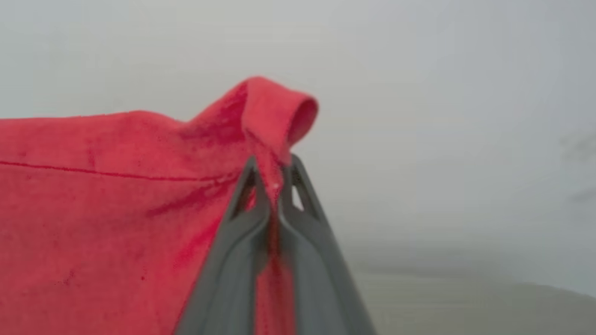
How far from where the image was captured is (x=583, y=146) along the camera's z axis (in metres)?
0.514

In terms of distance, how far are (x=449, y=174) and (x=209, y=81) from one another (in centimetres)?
37.8

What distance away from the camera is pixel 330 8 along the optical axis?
0.443 meters

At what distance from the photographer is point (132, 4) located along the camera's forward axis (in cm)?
46.0

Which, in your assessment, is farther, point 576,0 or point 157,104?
point 157,104

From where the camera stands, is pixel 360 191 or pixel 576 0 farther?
pixel 360 191

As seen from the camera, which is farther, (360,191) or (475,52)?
(360,191)

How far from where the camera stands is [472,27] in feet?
1.443

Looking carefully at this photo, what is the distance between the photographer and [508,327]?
0.411m

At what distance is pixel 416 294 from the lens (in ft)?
1.467

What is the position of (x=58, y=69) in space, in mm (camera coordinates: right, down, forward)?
(-369, -152, 526)

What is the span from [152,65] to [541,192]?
1.966 ft

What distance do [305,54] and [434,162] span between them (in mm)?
248

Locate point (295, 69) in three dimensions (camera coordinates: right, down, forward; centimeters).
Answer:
(-0.4, -13.4, 48.8)

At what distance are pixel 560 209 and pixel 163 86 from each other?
0.622 metres

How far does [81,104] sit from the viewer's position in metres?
0.556

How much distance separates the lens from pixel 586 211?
57.5cm
